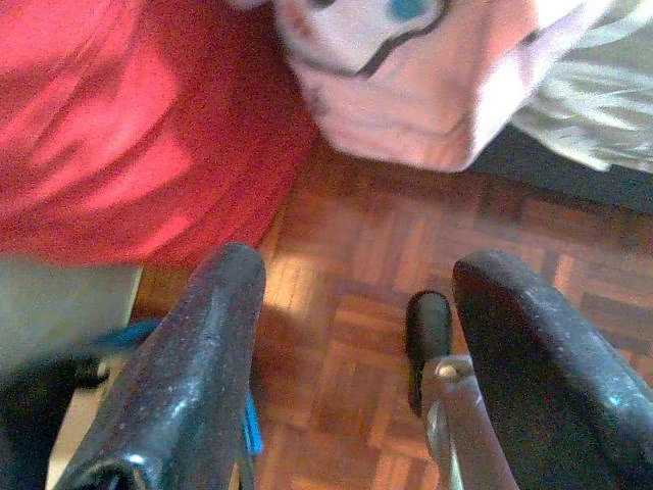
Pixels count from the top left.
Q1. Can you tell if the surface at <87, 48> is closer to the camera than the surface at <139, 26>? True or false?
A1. true

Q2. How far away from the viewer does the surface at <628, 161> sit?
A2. 43.5 cm

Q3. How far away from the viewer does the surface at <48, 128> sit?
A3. 21.6 cm

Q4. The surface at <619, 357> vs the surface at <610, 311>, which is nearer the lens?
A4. the surface at <619, 357>

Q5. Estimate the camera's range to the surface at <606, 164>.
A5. 45.3 cm

